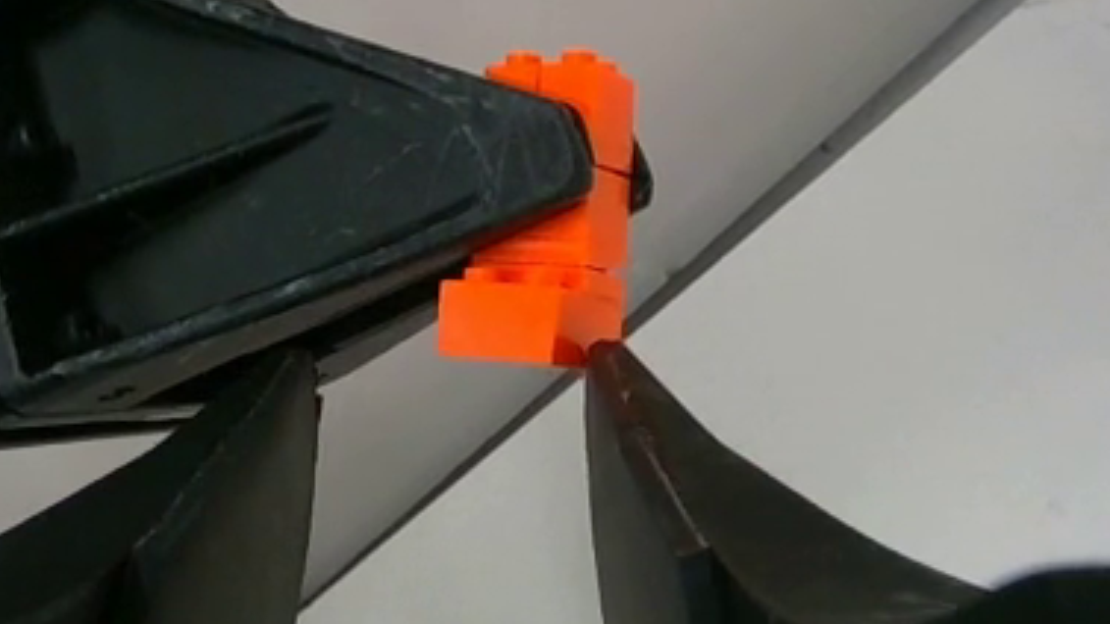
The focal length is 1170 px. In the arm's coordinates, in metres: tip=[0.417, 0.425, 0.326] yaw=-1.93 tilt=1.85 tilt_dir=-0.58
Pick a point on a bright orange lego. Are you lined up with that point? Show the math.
Bright orange lego: pixel (534, 298)
Going straight down, the gripper lands at: (450, 367)
Gap right in the image ≈ 0.015 m
Gap up in the image ≈ -0.004 m
Image right, in the arm's axes = (cos(yaw), sin(yaw)) = (cos(-1.93), sin(-1.93)) = (-0.352, -0.936)
Image up, in the arm's axes = (-sin(yaw), cos(yaw)) = (0.936, -0.352)
Move = gap right × image right + gap up × image up = 0.015 × (-0.352, -0.936) + (-0.004) × (0.936, -0.352) = (-0.009, -0.013) m
New position = tip + move = (0.417, 0.425) + (-0.009, -0.013) = (0.408, 0.412) m
Length of the move = √((-0.009)² + (-0.013)²) = 0.016 m
Lined up (within 0.02 m)? 0.016 < 0.02, so yes
